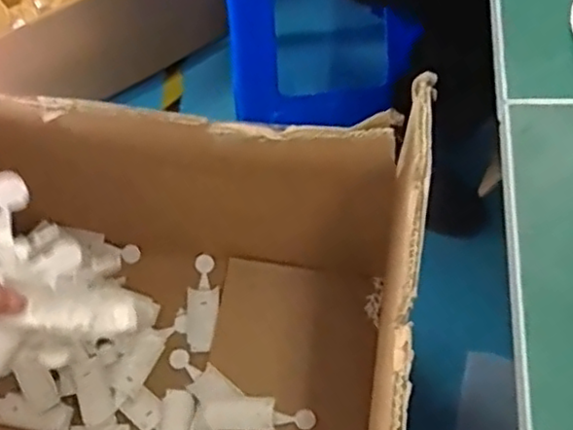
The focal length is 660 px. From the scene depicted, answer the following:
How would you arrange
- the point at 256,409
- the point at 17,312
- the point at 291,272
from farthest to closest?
the point at 291,272, the point at 256,409, the point at 17,312

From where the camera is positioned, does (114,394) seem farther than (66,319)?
Yes

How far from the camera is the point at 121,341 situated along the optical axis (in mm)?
825

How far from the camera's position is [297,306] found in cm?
84.1

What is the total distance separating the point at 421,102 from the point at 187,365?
1.633 feet

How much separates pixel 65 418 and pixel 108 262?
356 mm

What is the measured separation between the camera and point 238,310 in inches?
33.87

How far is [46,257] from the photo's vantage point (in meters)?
0.549

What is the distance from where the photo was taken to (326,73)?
1.395 meters

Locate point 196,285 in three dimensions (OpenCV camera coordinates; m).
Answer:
(-0.120, 0.095, 0.883)

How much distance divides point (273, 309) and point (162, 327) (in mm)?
148

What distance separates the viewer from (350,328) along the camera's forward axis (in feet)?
2.648

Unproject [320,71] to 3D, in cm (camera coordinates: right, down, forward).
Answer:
(7.1, -29.3, 139.3)

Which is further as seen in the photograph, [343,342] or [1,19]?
[1,19]

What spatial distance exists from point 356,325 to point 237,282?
0.170 metres

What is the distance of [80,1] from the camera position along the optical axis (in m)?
1.218

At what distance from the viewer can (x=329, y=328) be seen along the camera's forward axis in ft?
2.677

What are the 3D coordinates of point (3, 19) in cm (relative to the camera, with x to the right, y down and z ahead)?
(-52.4, -35.8, 129.0)

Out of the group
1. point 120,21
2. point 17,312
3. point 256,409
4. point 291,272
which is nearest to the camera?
point 17,312

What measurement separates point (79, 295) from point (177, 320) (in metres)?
0.324

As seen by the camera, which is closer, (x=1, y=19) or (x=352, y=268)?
(x=352, y=268)

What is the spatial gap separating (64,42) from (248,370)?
75.6 centimetres

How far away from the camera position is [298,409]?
78.7cm
